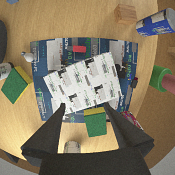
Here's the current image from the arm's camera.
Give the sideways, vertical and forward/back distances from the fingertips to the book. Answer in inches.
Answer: right by 0.3 inches; up by 0.0 inches; forward by 3.8 inches
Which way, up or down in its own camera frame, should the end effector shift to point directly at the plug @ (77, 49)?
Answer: up
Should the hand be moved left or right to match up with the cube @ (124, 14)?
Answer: right
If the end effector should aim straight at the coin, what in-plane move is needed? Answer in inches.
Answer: right by 4.0 inches; up by 1.4 inches
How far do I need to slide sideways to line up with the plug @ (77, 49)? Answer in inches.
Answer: left by 0.4 inches
